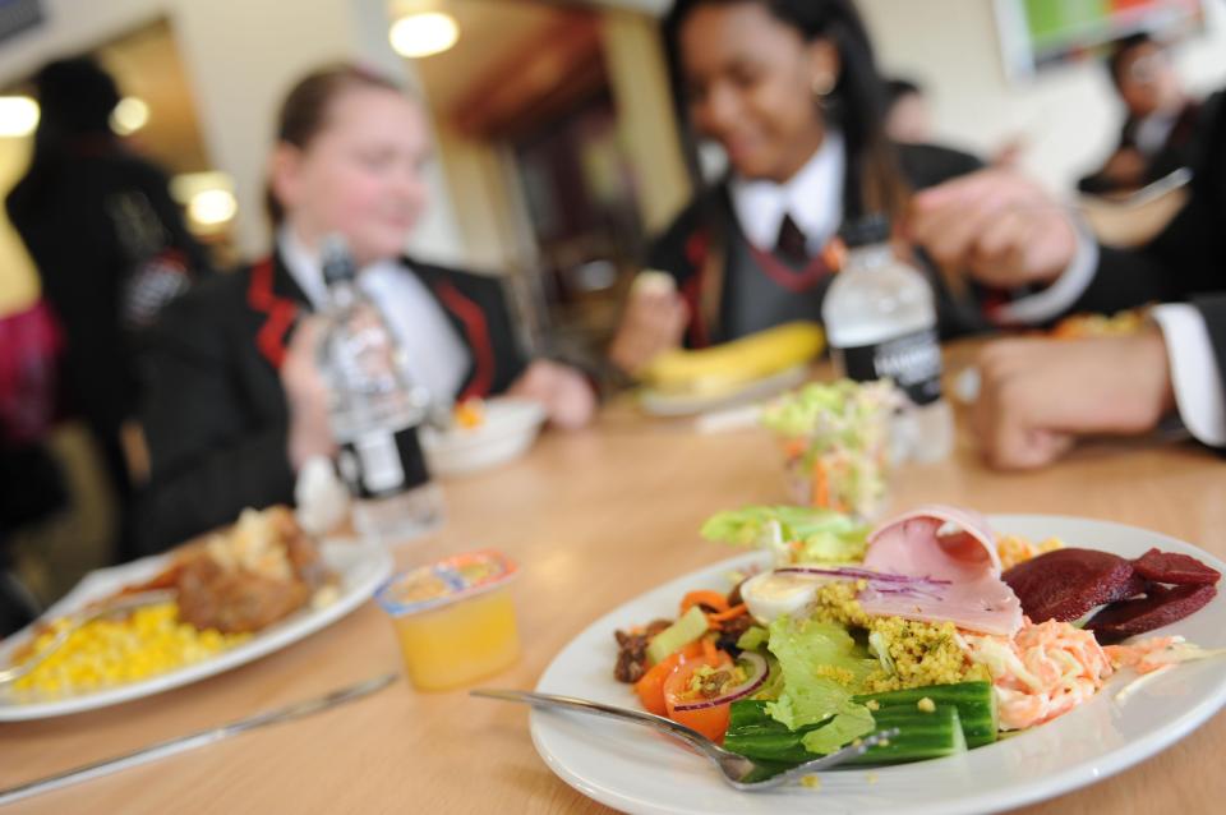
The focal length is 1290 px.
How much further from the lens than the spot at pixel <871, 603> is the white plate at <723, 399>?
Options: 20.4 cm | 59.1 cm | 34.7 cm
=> 59.1 cm
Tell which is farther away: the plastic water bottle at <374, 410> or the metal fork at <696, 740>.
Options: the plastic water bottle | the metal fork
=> the plastic water bottle
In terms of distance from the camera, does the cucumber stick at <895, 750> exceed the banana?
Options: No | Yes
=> No
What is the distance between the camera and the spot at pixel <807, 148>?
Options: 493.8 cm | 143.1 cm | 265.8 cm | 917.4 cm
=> 143.1 cm
